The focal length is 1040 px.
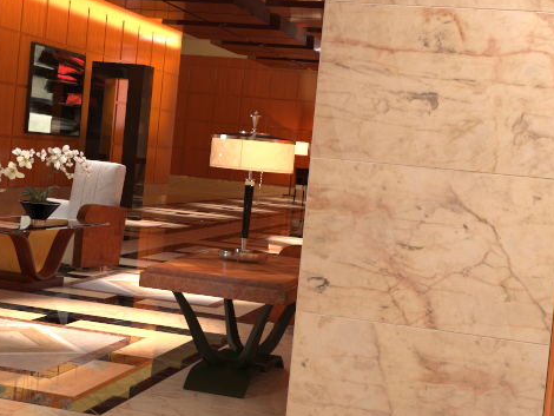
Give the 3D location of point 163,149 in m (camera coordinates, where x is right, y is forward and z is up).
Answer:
(-2.49, 22.70, 1.29)

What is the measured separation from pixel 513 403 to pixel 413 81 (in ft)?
4.05

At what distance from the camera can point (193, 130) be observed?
29.9 metres

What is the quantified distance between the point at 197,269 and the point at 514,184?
5.85 ft

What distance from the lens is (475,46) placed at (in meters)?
3.87

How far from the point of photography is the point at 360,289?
4.00 m

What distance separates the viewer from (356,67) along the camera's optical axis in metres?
3.97

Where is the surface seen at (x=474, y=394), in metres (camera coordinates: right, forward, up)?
(0.72, 3.91, -0.68)

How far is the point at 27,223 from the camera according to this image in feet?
25.8

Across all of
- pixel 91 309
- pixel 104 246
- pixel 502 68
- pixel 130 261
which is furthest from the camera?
pixel 130 261

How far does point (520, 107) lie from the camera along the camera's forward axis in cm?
383

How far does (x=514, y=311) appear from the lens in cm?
386

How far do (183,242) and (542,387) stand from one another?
9.11 metres

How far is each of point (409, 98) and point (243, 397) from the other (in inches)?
74.0

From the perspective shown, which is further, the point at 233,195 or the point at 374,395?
the point at 233,195

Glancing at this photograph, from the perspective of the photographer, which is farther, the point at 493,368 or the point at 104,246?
the point at 104,246

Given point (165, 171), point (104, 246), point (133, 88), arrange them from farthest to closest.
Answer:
point (165, 171), point (133, 88), point (104, 246)

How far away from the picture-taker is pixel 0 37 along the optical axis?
15315mm

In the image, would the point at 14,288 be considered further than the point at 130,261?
No

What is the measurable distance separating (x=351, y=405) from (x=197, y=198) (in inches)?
759

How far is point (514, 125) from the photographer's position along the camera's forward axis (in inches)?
151

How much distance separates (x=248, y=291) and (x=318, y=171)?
3.36 feet

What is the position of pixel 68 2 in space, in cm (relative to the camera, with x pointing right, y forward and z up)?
(-352, 1742, 347)
